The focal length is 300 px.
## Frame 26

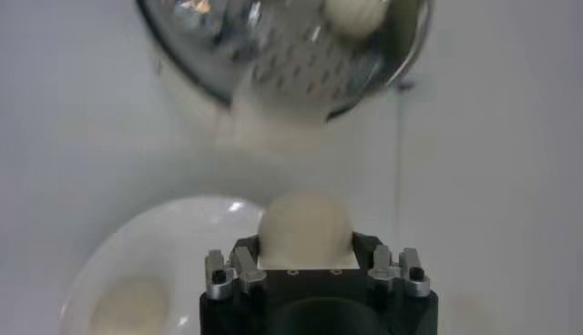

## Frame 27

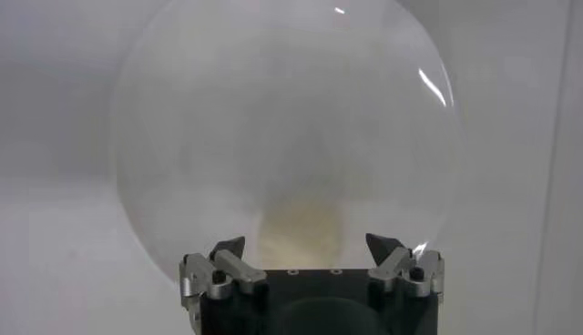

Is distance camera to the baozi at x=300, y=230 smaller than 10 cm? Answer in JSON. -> {"estimate": false}
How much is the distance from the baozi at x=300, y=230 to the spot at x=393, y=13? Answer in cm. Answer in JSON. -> {"estimate_cm": 22.3}
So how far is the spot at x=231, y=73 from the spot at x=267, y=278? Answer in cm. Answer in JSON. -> {"estimate_cm": 18.2}
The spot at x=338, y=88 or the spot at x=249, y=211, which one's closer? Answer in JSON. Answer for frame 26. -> {"estimate": "spot at x=338, y=88"}
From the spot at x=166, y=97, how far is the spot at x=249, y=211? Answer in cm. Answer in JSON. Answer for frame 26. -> {"estimate_cm": 20.0}
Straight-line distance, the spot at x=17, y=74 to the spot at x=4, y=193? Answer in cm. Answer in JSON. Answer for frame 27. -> {"estimate_cm": 9.3}
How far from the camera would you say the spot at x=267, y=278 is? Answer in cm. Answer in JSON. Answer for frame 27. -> {"estimate_cm": 15.6}
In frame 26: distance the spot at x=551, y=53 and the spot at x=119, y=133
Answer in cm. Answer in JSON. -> {"estimate_cm": 102.2}
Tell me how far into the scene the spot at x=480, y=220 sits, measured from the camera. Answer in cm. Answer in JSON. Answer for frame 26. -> {"estimate_cm": 62.2}
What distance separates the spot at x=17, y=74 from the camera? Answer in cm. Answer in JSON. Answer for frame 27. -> {"estimate_cm": 22.8}
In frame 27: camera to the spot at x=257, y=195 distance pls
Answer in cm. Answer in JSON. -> {"estimate_cm": 27.5}
